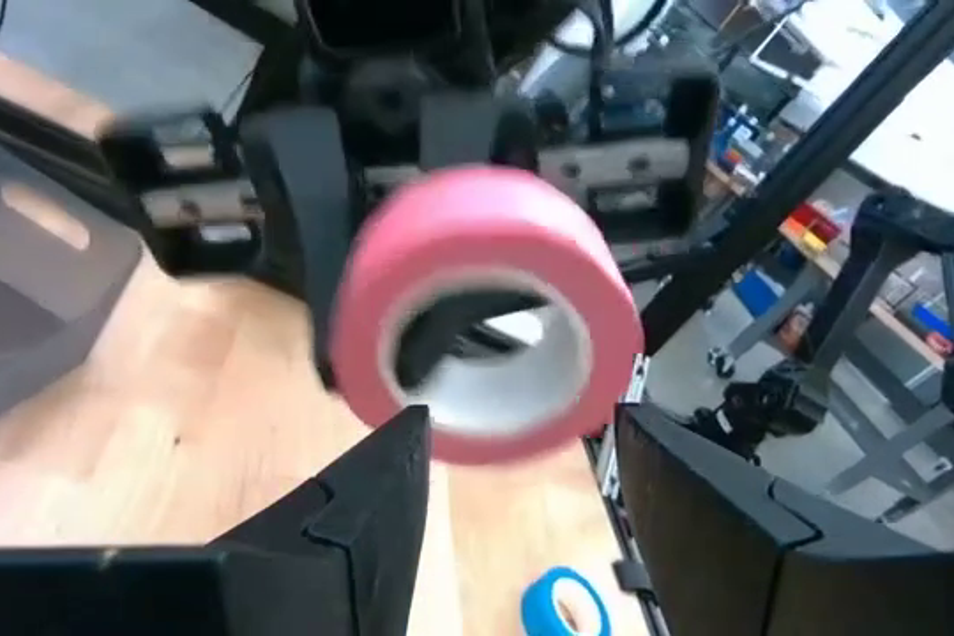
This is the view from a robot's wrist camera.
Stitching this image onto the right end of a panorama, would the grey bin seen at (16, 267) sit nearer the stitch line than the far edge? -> yes
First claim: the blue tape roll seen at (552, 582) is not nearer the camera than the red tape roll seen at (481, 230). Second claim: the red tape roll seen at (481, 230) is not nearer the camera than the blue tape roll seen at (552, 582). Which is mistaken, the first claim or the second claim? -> the second claim
